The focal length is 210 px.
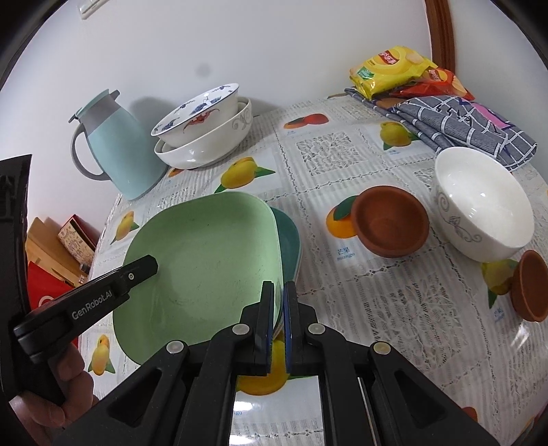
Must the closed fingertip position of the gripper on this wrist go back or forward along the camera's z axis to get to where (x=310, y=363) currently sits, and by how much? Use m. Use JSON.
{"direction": "back", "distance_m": 0.065}

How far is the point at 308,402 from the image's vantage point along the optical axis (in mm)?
119

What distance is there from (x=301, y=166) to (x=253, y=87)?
27.9 cm

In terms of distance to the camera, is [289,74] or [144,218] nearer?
[144,218]

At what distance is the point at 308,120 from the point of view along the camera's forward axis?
34.7cm

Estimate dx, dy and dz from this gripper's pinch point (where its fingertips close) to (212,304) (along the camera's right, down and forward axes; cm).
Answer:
(-5.4, 2.0, 2.8)

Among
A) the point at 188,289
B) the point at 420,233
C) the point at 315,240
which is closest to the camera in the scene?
the point at 420,233

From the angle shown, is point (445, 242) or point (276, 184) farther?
point (276, 184)

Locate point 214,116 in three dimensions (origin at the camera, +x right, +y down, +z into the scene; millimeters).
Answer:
(-96, -177, 273)

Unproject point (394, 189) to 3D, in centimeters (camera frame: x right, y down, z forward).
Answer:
(10.9, -4.2, 17.5)

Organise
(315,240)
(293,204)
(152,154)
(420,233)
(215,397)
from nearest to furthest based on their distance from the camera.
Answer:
(215,397) → (420,233) → (315,240) → (293,204) → (152,154)

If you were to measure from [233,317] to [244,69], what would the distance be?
46.5cm

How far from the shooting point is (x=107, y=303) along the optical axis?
103 millimetres

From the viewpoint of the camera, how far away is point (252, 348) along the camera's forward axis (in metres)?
0.072

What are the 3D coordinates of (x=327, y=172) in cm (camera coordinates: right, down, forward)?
(6.1, -7.6, 25.1)

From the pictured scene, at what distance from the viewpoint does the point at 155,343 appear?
0.137 m

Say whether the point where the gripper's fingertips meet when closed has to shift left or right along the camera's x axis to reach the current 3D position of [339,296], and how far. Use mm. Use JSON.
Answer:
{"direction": "right", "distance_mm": 50}

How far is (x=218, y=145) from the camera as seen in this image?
291 mm

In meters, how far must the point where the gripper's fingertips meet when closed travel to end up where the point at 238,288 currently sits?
0.043

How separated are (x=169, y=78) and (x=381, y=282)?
52.4 cm

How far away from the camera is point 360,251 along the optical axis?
0.597 ft

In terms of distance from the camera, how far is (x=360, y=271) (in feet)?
0.563

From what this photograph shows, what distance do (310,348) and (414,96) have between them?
19.08 inches

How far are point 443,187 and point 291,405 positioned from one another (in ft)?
0.672

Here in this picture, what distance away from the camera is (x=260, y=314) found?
0.089m

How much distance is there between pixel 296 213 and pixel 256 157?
0.132 metres
